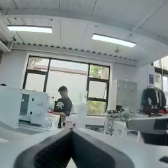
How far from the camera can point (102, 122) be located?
11.548 feet

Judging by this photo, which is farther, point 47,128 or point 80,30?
point 80,30

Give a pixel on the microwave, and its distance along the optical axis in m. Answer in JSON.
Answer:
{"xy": [18, 106], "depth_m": 0.486}

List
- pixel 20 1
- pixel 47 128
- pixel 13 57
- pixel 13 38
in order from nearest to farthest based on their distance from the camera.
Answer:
pixel 47 128 < pixel 20 1 < pixel 13 38 < pixel 13 57

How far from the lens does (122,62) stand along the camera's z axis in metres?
4.029

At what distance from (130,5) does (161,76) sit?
4651mm

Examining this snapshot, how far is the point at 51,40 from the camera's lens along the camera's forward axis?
121.81 inches

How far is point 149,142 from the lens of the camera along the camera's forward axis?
0.564 ft

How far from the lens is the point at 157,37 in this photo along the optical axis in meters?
2.265

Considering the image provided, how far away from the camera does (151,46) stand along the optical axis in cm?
284.8

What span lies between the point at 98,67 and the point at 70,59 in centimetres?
123.3

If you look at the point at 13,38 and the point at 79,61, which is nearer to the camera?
the point at 13,38

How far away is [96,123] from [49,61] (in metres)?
2.971

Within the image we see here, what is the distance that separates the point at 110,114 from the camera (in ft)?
4.699

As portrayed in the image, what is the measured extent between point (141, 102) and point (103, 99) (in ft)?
5.554

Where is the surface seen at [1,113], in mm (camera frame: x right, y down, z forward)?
(-534, 200, 505)

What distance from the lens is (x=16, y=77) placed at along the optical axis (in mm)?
3196

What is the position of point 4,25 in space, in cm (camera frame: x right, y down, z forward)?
(-229.5, -174.2, 209.7)
